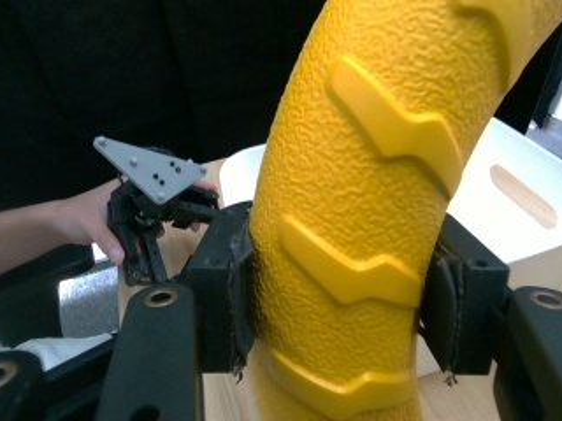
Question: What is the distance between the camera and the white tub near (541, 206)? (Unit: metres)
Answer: 0.308

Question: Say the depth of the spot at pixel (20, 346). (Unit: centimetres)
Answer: 48.6

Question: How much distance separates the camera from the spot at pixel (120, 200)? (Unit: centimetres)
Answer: 34.2

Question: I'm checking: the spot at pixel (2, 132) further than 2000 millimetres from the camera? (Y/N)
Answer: N

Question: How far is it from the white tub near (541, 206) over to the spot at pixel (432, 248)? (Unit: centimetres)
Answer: 29.5

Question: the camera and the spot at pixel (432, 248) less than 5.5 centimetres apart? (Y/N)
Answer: N

